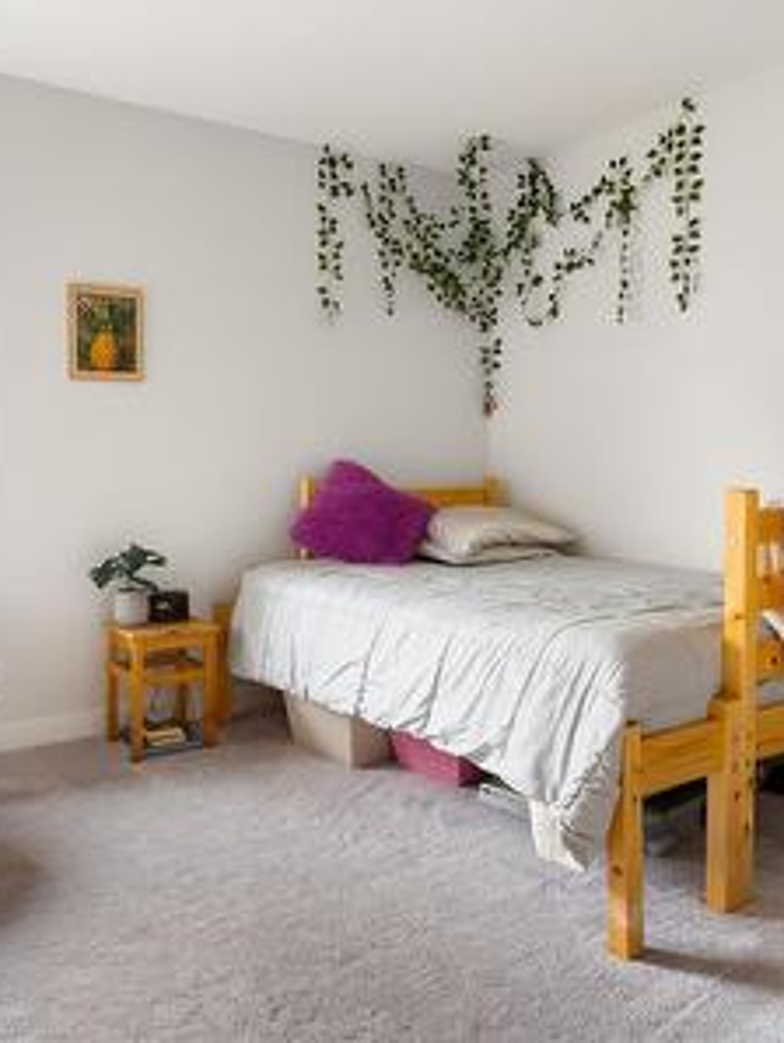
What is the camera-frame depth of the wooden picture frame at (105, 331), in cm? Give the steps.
Edge pixels: (105, 283), (105, 380)
True size across the view ≈ 37.4 cm
Size in pixels = 380 − 283 = 97 px
Focal length ≈ 950 px
Distance = focal length × true size / size in pixels = 950 × 37.4 / 97 = 366.3 cm
